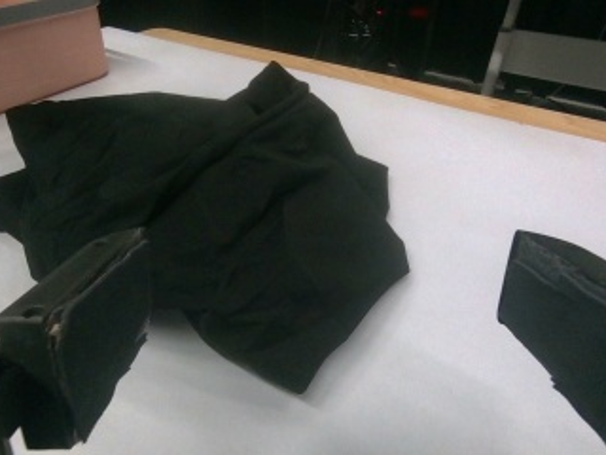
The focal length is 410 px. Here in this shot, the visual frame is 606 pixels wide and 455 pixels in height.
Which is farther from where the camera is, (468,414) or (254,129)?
(254,129)

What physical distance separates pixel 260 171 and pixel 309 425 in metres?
0.118

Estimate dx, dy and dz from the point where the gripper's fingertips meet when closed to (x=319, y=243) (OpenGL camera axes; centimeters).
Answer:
(0.4, -0.1, -8.3)

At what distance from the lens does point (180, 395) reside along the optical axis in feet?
0.573

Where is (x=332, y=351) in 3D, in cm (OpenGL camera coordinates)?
(1.2, -5.3, -17.8)

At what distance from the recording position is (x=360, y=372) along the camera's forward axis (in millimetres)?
186

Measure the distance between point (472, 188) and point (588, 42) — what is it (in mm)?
1513

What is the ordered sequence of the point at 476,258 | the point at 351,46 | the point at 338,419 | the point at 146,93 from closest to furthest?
the point at 338,419 < the point at 476,258 < the point at 146,93 < the point at 351,46

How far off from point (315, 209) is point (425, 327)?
0.079 m

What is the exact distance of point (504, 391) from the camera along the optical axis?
0.180 metres

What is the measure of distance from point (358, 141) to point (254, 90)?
11.3 centimetres

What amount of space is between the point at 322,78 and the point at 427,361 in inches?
13.97

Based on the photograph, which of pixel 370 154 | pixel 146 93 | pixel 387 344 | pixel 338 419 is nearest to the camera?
pixel 338 419

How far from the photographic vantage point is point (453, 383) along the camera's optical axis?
0.182 meters

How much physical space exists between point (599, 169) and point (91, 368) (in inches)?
14.53

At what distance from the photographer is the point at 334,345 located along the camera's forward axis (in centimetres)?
17.9

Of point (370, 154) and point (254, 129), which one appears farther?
point (370, 154)

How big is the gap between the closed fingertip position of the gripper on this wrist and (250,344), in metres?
0.075

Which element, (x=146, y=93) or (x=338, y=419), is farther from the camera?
(x=146, y=93)

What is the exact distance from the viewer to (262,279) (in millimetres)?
182

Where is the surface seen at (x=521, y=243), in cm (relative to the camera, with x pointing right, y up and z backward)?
(4.3, -0.3, -8.3)

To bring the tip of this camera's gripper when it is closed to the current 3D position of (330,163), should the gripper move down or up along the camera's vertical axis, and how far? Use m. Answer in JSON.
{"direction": "up", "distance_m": 0.045}

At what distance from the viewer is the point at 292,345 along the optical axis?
17.1cm

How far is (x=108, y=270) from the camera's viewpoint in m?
0.072

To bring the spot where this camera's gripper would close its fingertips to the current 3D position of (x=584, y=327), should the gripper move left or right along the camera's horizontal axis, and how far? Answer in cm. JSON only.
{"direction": "right", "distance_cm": 4.3}

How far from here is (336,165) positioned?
254 mm

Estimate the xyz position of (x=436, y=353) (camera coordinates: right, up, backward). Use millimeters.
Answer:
(62, -58, -194)
